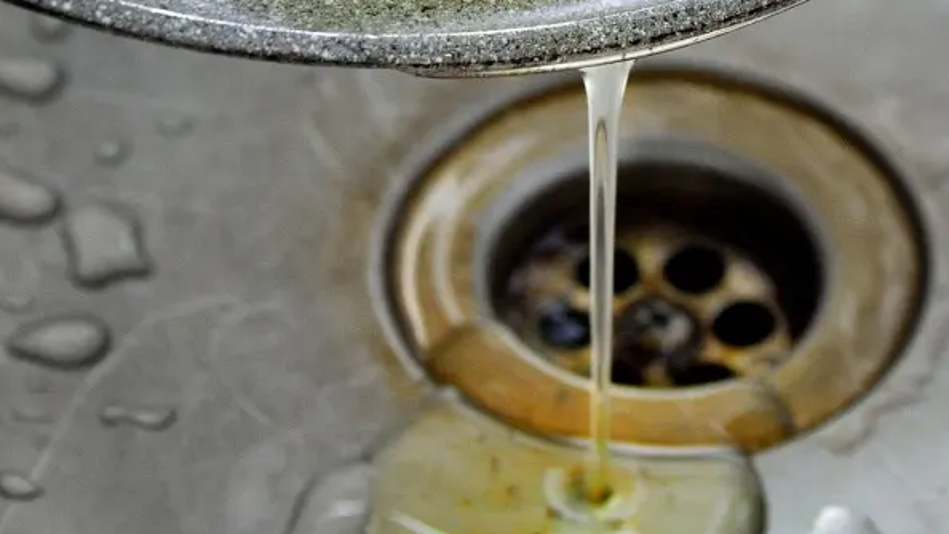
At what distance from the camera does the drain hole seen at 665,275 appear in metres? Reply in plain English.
Looking through the camera, the drain hole seen at 665,275 is about 0.396 metres away.
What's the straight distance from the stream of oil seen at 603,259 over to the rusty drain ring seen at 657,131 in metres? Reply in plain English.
The distance from the stream of oil seen at 603,259 to the rusty drain ring seen at 657,131 is 0.049 metres.
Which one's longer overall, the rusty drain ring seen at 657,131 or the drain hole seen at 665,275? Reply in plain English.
Looking at the rusty drain ring seen at 657,131 and the drain hole seen at 665,275, the one that is larger in reality is the rusty drain ring.
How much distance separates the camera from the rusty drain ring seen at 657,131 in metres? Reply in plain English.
Looking through the camera, the rusty drain ring seen at 657,131 is about 0.397 metres away.
